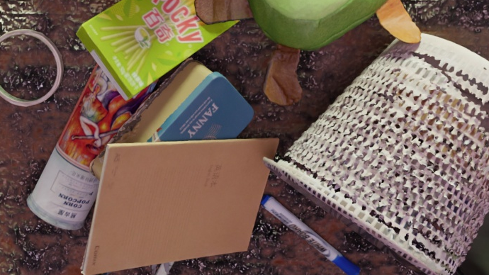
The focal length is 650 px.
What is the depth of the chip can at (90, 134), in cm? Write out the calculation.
Opposite edges: (115, 85), (45, 222)
Physical size across the line of sight ≈ 17.0 cm
Size in pixels = √((115 - 45)² + (222 - 85)²) = 154 px
Distance = focal length × physical size / size in pixels = 650 × 17.0 / 154 = 71.8 cm
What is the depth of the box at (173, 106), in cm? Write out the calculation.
Opposite edges: (127, 120), (252, 119)
Physical size across the line of sight ≈ 13.3 cm
Size in pixels = √((252 - 127)² + (120 - 119)²) = 125 px
Distance = focal length × physical size / size in pixels = 650 × 13.3 / 125 = 69.2 cm
